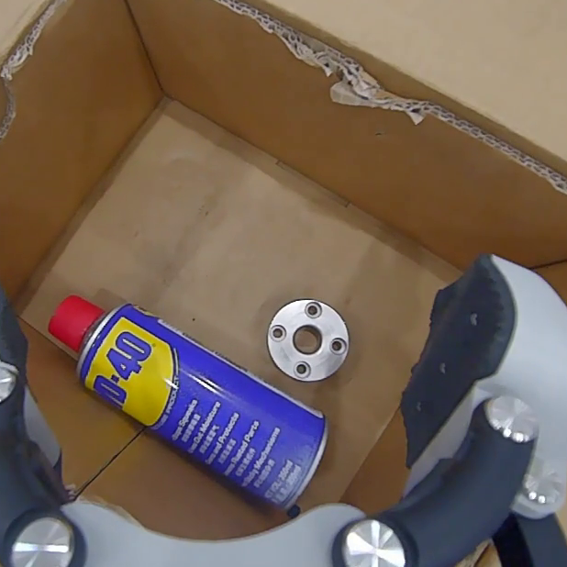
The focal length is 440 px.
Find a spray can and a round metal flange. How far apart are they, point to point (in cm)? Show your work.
Spray can: at (208, 407), depth ≈ 26.6 cm
Round metal flange: at (305, 333), depth ≈ 32.2 cm
Difference in the image plane ≈ 7.7 cm
Depth difference = 32.2 − 26.6 = 5.6 cm
Distance = √(difference in the image plane² + depth difference²) = √(7.7² + 5.6²) = 9.5 cm
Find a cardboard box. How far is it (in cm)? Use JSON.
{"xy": [342, 57], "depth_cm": 20.6}
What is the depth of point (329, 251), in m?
0.34
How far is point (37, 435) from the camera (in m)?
0.09
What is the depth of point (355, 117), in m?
0.24
